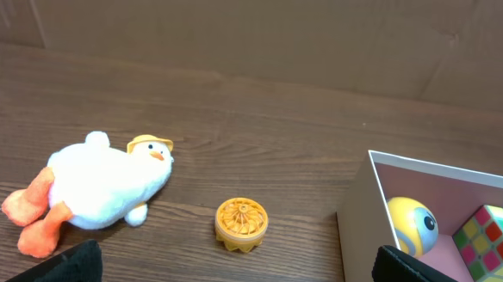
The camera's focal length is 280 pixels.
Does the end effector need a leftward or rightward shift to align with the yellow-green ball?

Right, I think.

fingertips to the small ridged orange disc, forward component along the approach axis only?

151 millimetres ahead.

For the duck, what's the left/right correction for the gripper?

My estimate is 120 millimetres left.

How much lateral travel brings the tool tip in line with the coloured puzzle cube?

239 millimetres right to line up with the coloured puzzle cube.

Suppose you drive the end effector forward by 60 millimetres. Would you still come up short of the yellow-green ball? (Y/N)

Y

